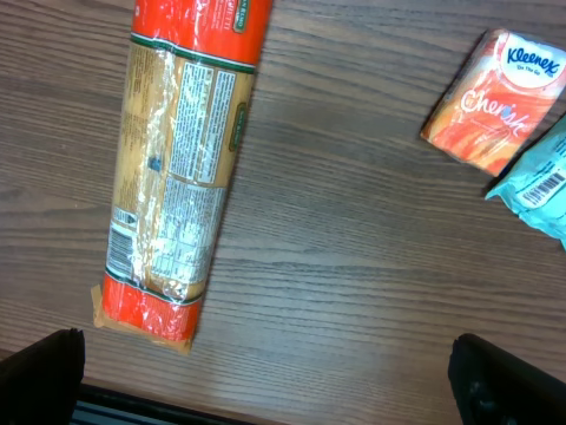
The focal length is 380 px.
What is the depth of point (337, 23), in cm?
24.4
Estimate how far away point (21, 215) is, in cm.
32.9
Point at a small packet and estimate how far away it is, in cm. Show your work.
Location: (517, 72)
Edges: (461, 72), (537, 123)
Size in the image = sqrt((537 - 461)**2 + (123 - 72)**2) = 92 px
Physical size ~ 5.4 cm
Depth = focal length * physical size / size in the image = 380 * 5.4 / 92 = 22.3 cm
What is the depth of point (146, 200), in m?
0.271
